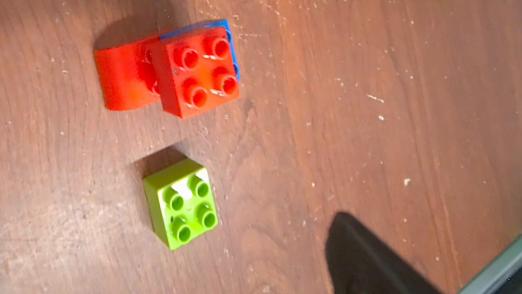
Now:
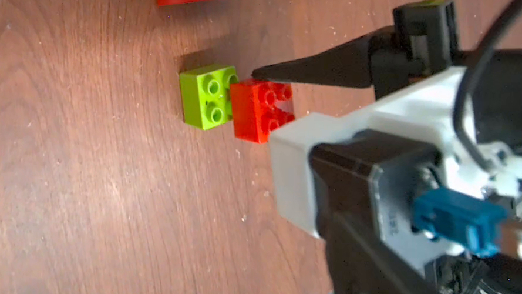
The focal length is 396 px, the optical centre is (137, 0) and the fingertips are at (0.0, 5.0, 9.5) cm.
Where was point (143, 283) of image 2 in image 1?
out of view
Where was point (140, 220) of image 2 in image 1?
out of view
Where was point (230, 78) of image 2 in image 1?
[198, 188]
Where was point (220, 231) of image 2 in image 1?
out of view
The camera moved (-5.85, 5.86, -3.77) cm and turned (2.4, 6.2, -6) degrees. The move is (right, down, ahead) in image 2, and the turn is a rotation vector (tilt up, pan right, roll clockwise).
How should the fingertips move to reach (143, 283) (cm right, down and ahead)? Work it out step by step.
In image 1: out of view, so can't triangulate
Depth ≈ 23.9 cm
Right of the camera ≈ 0.4 cm
Down from the camera ≈ 15.9 cm
From the fingertips = (right, down, depth) - fingertips = (0.4, 15.9, 23.9) - (0.0, 5.0, 9.5) = (0.4, 10.9, 14.4) cm
Would the fingertips close on that exact spot? no
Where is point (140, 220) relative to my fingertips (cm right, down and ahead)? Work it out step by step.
In image 1: out of view, so can't triangulate
Depth ≈ 23.9 cm
Right of the camera ≈ 0.2 cm
Down from the camera ≈ 12.4 cm
From the fingertips = (right, down, depth) - fingertips = (0.2, 12.4, 23.9) - (0.0, 5.0, 9.5) = (0.2, 7.4, 14.4) cm
Would the fingertips close on that exact spot? no
